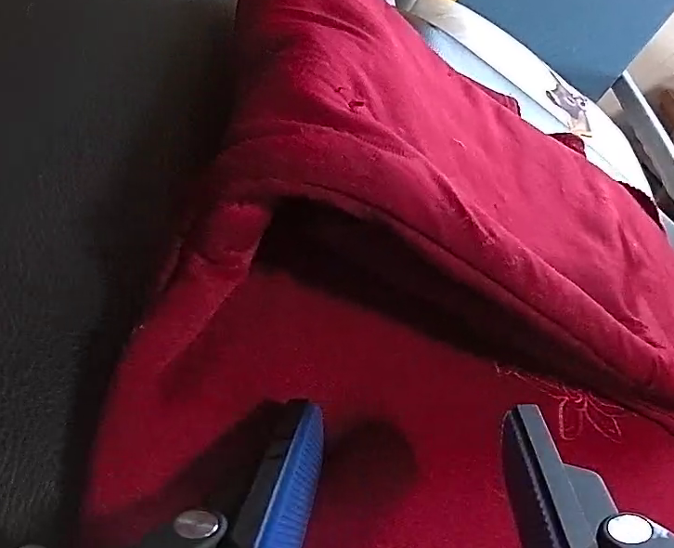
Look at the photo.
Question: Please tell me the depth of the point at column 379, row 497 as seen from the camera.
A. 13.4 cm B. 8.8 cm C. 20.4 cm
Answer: A.

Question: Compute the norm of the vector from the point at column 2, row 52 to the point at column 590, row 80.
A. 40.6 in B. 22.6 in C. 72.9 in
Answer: A.

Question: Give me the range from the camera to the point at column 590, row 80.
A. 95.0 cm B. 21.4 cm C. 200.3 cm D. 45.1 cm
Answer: A.

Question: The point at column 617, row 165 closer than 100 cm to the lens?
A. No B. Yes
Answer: B.

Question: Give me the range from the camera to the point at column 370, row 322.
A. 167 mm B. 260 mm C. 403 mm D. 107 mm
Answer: A.

